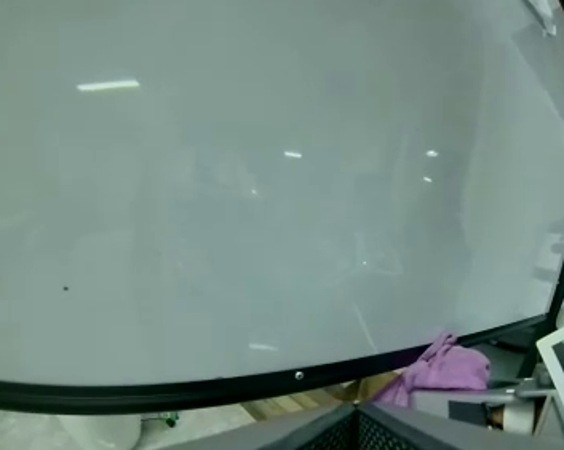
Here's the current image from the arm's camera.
Input: Please determine whether point <475, 228> is closer to the camera than point <462, 393>.
Output: No.
Input: How far away does point <467, 243> sit from the point where this was shot in centimetres? Round it. Tell me briefly.
Output: 23 centimeters, roughly.
Input: I want the depth gap: how far behind point <560, 197> is point <187, 420> in centimetres? Round it. Tell me briefly.
Output: 60 centimeters behind.
Input: What depth would a depth sensor at the camera report for point <349, 398> in centimetres? Round it. Tell me briefly.
Output: That's 98 centimeters.
Input: What distance is there between point <560, 197> and point <462, 393> in centimetres? Round it. Tell me briefly.
Output: ~49 centimeters
Input: depth of point <400, 177>
Answer in centimetres. Round it. Tell me briefly.
Output: About 20 centimeters.
Input: Any idea how far point <187, 420> is from point <467, 243> in centimetres? Round it. Tell me briefly.
Output: About 127 centimeters apart.
